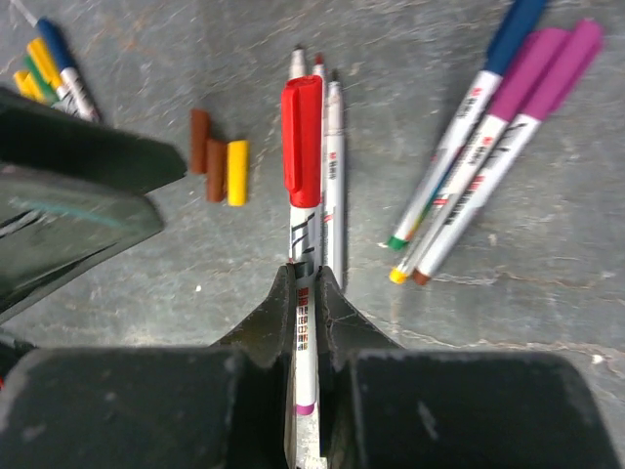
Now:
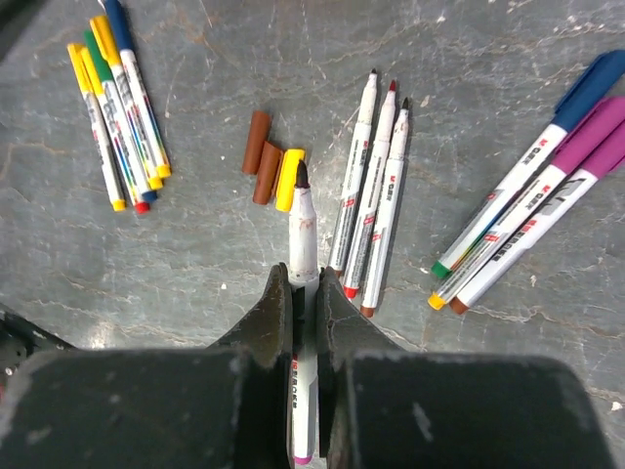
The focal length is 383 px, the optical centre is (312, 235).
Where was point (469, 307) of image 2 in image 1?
[431, 276]
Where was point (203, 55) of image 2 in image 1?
[138, 60]
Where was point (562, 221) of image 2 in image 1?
[511, 172]
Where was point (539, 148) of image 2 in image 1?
[474, 98]
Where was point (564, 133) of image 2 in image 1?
[495, 78]
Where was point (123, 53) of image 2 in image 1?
[64, 72]
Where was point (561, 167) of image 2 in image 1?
[498, 115]
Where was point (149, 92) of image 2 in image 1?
[97, 107]
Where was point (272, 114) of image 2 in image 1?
[211, 109]
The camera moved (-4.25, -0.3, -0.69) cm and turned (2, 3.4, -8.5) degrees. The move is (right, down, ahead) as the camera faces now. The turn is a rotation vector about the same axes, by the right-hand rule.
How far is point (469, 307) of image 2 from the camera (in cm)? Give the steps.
Match in image 1: (431, 276)
Lens distortion: small
Without the rotation = (431, 276) rotated by (-2, -3.4, 8.5) degrees = (399, 304)
Shift in x = 399 - 469 = -70 px
Pixels from centre = 399 - 312 = 87 px
Depth = (focal length · move right - pixels from centre · move ahead) / shift = (383 · (-4.25) - 87 · (-0.69)) / (-70) = (-1627.75 - (-60.03)) / (-70) = -1567.72 / (-70) = 22.4 cm
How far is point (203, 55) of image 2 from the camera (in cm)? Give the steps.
Match in image 1: (138, 60)
Lens distortion: small
Without the rotation = (138, 60) rotated by (-2, -3.4, 8.5) degrees = (141, 46)
Shift in x = 141 - 203 = -62 px
Pixels from centre = 141 - 312 = -171 px
Depth = (focal length · move right - pixels from centre · move ahead) / shift = (383 · (-4.25) - (-171) · (-0.69)) / (-62) = (-1627.75 - 117.99) / (-62) = -1745.74 / (-62) = 28.2 cm
